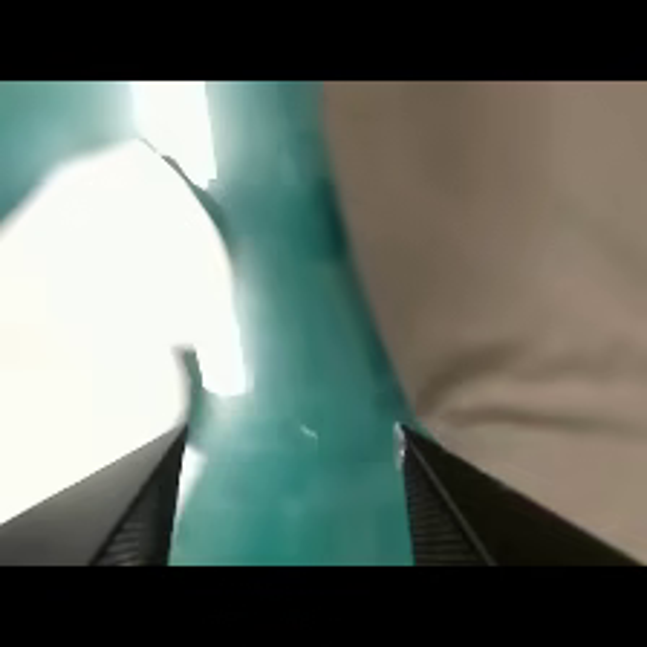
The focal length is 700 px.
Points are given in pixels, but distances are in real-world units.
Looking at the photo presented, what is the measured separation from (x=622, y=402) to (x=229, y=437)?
0.176 metres

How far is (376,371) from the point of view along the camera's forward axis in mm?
300

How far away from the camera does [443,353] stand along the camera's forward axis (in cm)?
29.9

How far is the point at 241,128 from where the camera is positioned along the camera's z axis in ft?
0.869

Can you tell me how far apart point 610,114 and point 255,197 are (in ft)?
0.464

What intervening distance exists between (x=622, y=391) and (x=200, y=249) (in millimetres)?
195

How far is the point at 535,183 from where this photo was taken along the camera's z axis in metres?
0.275

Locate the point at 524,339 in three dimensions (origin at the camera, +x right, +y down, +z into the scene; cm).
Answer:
(9.6, 0.2, 29.8)

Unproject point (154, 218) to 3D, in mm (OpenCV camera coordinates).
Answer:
(-58, -46, 274)

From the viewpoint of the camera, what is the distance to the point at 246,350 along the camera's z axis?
29.4cm

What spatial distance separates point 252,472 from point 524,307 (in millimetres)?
139

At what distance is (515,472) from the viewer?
0.319 metres

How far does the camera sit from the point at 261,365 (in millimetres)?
297

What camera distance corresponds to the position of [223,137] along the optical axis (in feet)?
0.872

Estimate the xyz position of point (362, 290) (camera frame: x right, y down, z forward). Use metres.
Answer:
(0.025, -0.018, 0.288)

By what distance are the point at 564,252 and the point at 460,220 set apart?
0.046 metres

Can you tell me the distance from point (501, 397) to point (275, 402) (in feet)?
0.326

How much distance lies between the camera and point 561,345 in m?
0.300
